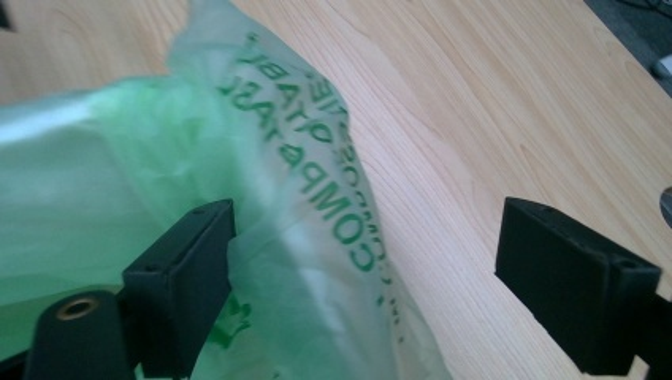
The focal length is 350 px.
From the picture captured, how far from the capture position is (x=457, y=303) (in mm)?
246

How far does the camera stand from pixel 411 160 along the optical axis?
27.7 centimetres

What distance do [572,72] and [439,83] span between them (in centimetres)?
14.4

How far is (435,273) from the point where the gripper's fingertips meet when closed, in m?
0.162

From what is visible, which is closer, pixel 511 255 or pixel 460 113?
pixel 511 255

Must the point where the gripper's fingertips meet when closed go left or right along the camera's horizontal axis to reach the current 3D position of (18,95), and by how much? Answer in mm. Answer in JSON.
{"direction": "left", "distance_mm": 238}

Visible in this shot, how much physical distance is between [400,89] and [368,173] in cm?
8.5

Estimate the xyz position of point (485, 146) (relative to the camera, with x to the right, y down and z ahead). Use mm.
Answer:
(128, -37, 292)

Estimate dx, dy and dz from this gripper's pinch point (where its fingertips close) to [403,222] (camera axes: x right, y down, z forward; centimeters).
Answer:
(4.2, 1.8, 14.7)

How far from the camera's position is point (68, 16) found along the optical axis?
0.897 ft

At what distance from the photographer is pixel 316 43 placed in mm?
299

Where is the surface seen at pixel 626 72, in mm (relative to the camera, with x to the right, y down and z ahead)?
(294, -119, 345)

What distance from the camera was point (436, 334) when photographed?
0.238 m

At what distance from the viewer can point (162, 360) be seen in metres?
0.064

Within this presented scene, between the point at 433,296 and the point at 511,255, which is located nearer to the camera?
the point at 511,255

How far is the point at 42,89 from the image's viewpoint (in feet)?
0.825

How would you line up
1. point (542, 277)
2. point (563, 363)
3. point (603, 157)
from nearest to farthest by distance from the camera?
point (542, 277) → point (563, 363) → point (603, 157)

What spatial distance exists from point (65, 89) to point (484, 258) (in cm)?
33.8

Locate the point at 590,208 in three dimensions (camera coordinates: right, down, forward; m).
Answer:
(0.215, 0.016, 0.288)

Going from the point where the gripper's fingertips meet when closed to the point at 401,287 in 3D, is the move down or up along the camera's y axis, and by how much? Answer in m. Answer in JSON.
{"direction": "down", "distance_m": 0.062}

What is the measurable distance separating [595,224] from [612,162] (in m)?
0.066

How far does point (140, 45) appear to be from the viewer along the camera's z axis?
27.5 centimetres

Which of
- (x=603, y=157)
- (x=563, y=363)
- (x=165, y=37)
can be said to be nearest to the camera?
(x=563, y=363)

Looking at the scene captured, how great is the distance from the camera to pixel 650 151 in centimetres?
31.8

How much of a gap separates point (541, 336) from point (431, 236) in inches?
4.15

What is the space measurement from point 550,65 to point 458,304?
251 mm
